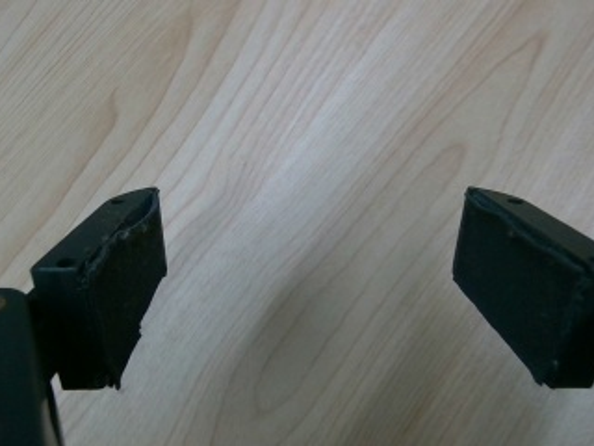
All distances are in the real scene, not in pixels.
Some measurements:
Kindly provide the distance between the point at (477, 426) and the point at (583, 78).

Approximately 11.3 cm

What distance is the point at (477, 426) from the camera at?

Approximately 10.8 cm

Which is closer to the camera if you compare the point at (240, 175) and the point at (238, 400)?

The point at (238, 400)

